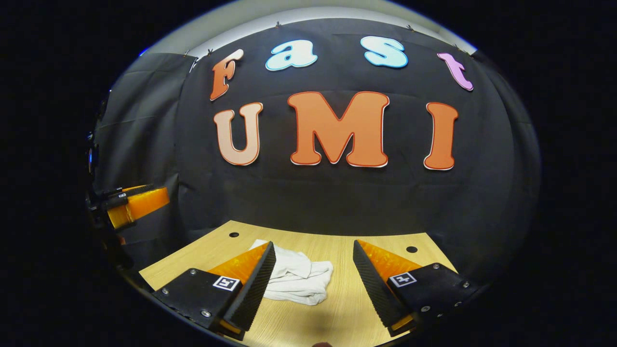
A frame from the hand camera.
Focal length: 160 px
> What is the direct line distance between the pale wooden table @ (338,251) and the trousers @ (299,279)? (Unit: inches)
9.0
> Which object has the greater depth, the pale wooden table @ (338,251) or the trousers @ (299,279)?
pale wooden table
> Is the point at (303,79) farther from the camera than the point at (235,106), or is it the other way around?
point at (235,106)
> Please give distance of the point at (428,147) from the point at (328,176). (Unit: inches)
16.8
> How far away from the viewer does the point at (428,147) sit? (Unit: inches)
18.1
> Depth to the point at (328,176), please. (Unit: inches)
22.3
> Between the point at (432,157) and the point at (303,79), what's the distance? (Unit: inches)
23.8
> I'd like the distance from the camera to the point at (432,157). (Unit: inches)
18.3
